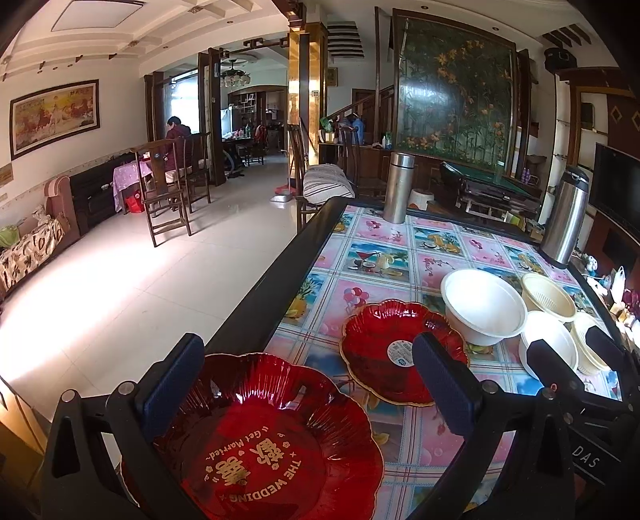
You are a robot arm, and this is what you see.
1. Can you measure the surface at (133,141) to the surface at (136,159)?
Somewhere around 3035 mm.
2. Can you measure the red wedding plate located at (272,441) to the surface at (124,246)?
Somewhere around 2697 mm.
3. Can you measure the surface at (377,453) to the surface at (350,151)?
Somewhere around 2549 mm.
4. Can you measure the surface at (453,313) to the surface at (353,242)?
Somewhere around 290 mm.
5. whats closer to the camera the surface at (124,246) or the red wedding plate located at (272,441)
The red wedding plate located at (272,441), by the look of it.
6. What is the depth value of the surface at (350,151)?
It's roughly 2314 mm from the lens.
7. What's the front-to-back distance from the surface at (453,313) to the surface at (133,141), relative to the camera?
The surface at (133,141) sits 3179 mm further back.
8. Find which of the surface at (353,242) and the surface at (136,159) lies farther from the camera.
the surface at (136,159)
